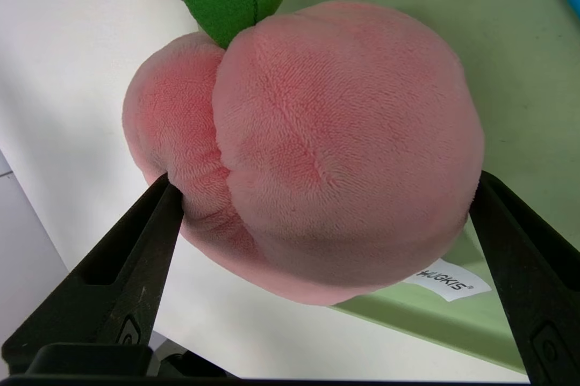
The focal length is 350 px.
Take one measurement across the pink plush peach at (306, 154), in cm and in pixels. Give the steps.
Physical size ≈ 7.8 cm
Edges: (184, 193), (471, 102)
Size in pixels = √((471 - 184)² + (193 - 102)²) = 301 px
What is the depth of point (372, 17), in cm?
7.7
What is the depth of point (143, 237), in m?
0.084
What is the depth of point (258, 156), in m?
0.077
